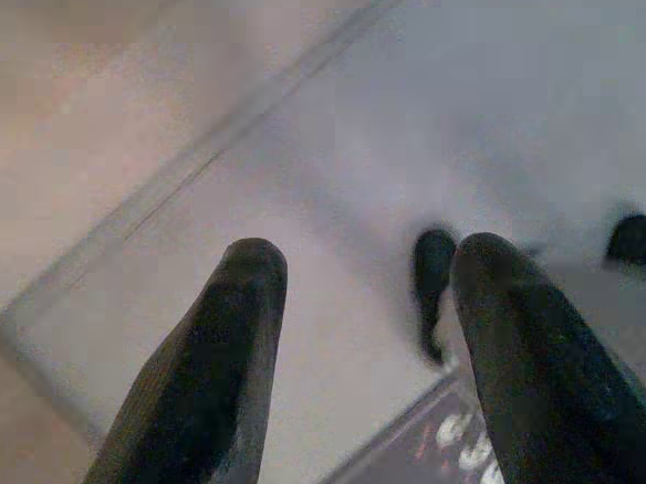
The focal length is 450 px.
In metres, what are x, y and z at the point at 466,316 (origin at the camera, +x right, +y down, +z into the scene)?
(0.032, 0.016, 0.096)

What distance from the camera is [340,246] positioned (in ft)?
2.02

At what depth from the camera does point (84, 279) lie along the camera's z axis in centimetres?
62.0

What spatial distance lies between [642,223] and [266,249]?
2.259 ft

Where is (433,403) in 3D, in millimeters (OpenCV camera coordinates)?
(157, 231, 627)

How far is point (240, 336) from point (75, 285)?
25.36 inches

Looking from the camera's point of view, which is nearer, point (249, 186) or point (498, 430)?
point (498, 430)

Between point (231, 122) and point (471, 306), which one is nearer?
point (471, 306)

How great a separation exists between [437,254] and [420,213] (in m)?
0.06

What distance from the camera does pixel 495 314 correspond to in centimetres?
7.8

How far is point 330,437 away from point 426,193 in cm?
36.9

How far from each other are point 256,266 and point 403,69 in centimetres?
56.3

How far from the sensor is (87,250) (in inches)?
23.93

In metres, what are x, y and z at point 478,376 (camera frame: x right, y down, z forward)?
(0.032, 0.028, 0.090)

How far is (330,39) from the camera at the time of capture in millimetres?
571

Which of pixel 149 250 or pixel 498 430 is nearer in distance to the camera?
pixel 498 430

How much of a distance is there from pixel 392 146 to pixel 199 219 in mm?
280

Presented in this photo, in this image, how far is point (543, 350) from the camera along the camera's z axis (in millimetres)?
62

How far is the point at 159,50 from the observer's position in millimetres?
326

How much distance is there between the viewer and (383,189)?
0.60 m

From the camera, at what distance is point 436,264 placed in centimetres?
61.1
